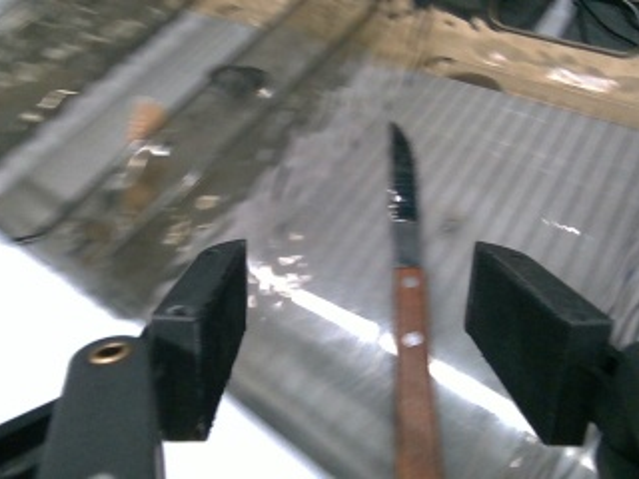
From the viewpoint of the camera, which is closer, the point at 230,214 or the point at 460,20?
the point at 230,214

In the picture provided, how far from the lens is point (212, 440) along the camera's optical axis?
0.183m

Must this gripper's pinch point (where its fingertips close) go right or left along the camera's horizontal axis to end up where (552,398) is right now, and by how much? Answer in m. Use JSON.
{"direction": "right", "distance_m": 0.031}

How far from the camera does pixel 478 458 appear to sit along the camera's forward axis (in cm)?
16.8

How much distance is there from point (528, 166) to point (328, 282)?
130 mm

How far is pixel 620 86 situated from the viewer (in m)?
0.247

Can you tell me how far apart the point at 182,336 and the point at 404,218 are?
7.01 inches

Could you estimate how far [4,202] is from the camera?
27.6cm

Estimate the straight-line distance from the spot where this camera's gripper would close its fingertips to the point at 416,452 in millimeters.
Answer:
100

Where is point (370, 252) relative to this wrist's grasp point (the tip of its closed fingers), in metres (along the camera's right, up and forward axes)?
(0.018, 0.000, 0.110)

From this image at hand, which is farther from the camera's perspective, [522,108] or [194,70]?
[194,70]

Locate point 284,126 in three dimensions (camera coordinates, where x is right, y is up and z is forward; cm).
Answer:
(-1.6, 5.3, 20.2)

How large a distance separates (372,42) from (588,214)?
169mm

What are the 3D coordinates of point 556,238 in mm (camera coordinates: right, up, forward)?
(117, 0, 215)

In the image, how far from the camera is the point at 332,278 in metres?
0.217

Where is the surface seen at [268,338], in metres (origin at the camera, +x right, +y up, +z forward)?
(-0.024, -0.047, 0.205)

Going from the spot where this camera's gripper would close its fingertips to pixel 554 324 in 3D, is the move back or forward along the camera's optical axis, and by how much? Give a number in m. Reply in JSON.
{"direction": "back", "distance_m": 0.041}

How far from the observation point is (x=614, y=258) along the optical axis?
205mm

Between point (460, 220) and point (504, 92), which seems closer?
point (460, 220)

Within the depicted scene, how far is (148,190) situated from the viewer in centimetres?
19.1

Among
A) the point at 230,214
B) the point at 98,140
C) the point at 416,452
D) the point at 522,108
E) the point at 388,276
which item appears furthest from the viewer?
the point at 98,140

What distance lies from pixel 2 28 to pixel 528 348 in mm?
505

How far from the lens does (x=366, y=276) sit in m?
0.215

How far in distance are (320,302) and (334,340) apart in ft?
0.067

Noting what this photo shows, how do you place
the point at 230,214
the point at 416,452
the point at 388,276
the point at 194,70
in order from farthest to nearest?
the point at 194,70 → the point at 230,214 → the point at 388,276 → the point at 416,452

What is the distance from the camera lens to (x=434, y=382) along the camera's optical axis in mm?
184

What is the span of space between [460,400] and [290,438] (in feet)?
0.236
